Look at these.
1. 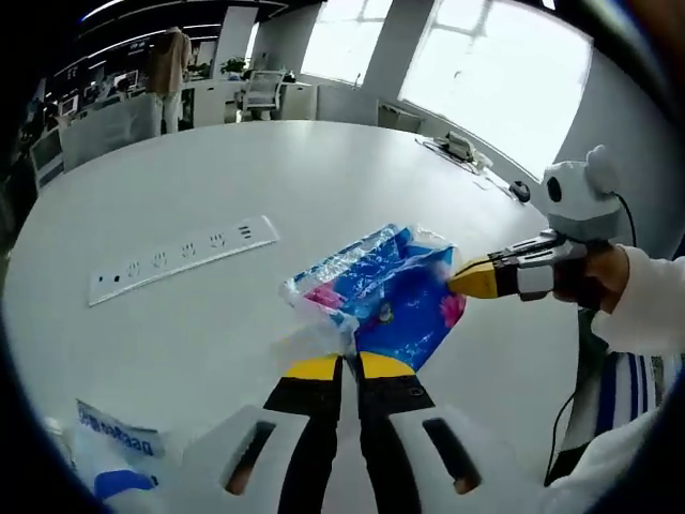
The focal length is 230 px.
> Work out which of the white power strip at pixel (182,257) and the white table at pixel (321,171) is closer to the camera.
I'd say the white power strip.
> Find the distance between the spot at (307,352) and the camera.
About 196 mm from the camera.
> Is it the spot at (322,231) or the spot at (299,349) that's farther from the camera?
It would be the spot at (322,231).
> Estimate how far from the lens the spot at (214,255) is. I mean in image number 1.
Approximately 241 mm.
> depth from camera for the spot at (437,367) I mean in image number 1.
216 mm from the camera.
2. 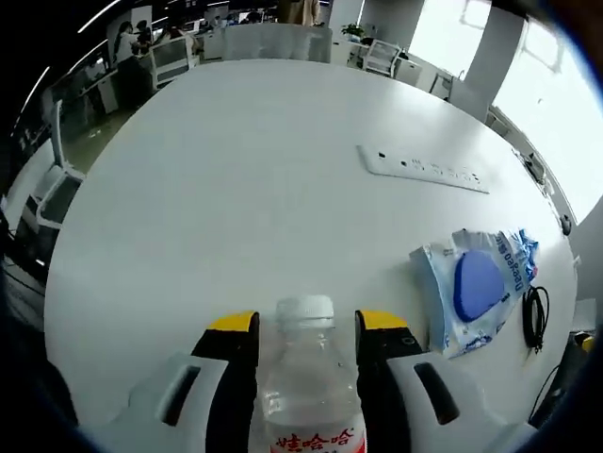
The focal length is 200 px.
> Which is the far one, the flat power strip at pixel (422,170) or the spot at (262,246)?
The flat power strip at pixel (422,170), I'd say.
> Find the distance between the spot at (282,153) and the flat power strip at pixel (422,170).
About 196 mm, straight-line.
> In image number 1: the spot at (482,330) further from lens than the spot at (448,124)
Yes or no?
no
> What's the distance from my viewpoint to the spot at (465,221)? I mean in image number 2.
Around 205 mm.
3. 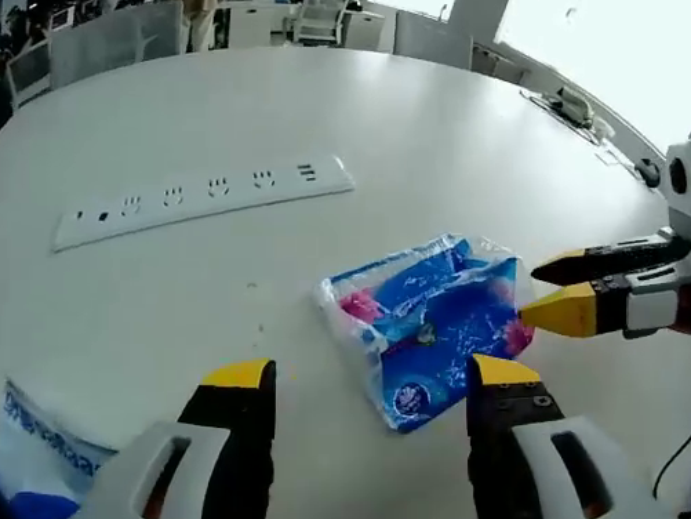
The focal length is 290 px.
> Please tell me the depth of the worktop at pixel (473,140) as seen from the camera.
The camera is 396 mm from the worktop at pixel (473,140).
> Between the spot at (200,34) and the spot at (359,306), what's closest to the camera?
The spot at (359,306) is closer.
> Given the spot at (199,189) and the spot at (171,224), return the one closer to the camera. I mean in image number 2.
The spot at (171,224), by the look of it.
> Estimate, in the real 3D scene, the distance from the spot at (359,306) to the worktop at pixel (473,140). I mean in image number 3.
360 mm
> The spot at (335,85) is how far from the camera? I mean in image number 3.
I'd estimate 432 mm.
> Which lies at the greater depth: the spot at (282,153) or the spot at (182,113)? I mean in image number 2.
The spot at (182,113) sits farther back.
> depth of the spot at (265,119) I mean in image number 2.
256 mm from the camera.
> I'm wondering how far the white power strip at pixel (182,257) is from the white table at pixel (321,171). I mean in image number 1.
approx 338 mm
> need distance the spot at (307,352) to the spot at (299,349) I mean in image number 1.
Around 9 mm, point to point.
